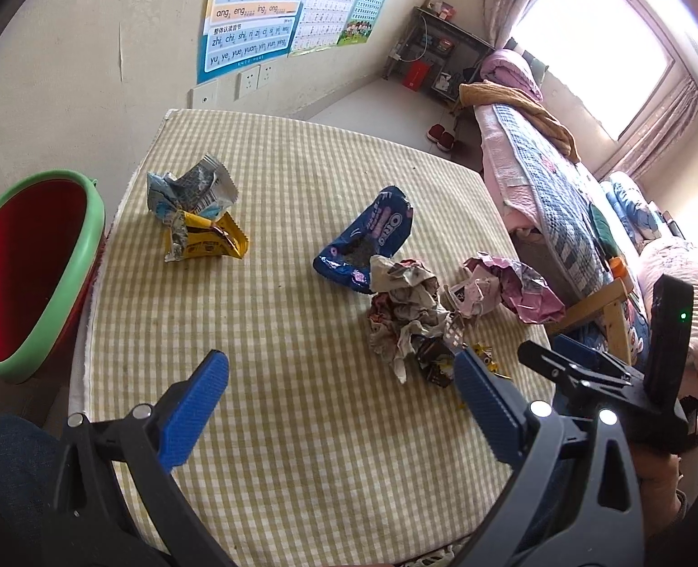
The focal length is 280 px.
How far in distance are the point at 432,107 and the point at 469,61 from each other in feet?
2.31

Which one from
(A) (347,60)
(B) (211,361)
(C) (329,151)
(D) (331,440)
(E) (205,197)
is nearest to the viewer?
(B) (211,361)

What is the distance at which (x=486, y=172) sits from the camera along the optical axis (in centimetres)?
68.8

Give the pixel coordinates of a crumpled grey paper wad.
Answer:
(408, 306)

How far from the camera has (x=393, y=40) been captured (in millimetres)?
1477

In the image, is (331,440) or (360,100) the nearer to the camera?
(331,440)

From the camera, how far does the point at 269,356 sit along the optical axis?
0.21m

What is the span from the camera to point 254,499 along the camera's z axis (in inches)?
5.91

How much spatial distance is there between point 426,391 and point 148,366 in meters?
0.24

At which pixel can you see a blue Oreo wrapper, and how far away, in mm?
(367, 238), 272 mm

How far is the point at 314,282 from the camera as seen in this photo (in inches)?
9.91

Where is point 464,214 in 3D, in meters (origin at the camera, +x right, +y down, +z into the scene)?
(0.176, -0.103, 0.385)

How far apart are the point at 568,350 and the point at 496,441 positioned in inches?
8.70

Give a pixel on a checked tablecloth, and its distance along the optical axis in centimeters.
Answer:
(299,442), 18.3 centimeters

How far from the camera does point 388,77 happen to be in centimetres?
187.3

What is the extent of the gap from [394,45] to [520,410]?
2457 mm

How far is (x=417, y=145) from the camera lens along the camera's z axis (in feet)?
4.55

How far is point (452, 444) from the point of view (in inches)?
8.54

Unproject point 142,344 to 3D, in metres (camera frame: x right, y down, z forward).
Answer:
(-0.162, 0.050, 0.172)

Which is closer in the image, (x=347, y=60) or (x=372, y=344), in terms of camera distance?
(x=372, y=344)

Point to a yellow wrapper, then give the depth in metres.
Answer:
(214,243), 0.213 metres
